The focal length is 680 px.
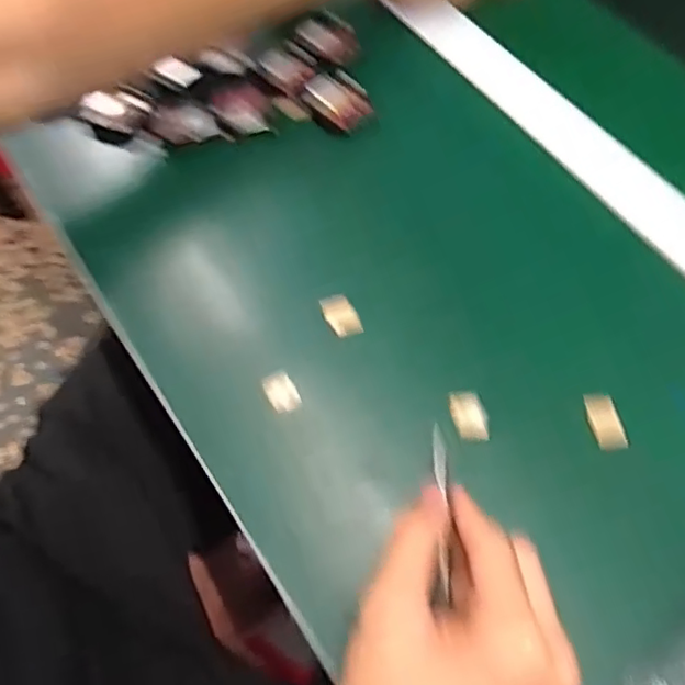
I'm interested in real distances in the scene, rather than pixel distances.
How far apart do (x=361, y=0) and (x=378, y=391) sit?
30.7cm

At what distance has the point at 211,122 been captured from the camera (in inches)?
18.93

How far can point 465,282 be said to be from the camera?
1.779 ft

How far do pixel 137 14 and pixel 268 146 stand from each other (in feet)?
0.393

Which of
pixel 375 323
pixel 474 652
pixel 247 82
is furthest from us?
pixel 375 323

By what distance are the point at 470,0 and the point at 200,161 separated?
25.3 cm

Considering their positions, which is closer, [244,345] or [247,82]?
[247,82]

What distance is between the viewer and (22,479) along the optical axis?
54.4 centimetres

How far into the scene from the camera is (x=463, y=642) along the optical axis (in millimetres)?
272

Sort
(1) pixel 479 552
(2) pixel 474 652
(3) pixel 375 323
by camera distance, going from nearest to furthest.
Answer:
(2) pixel 474 652
(1) pixel 479 552
(3) pixel 375 323

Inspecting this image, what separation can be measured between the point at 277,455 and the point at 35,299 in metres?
0.897

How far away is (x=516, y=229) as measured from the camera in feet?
1.681

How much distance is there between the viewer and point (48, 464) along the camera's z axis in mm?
549

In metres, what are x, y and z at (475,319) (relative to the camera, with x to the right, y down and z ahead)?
(0.109, -0.018, 0.554)

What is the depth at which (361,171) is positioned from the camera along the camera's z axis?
1.613ft

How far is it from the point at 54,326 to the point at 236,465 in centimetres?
82.3

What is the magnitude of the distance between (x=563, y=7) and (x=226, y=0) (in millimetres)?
271

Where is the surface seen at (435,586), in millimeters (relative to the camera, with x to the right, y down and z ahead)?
(40, 104, 289)

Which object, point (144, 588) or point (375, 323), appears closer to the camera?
point (144, 588)

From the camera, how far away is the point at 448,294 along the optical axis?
21.63 inches

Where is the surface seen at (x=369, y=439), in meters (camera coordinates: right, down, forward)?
(0.024, 0.086, 0.600)

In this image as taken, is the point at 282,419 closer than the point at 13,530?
No

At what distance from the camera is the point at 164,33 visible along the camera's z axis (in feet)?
1.361
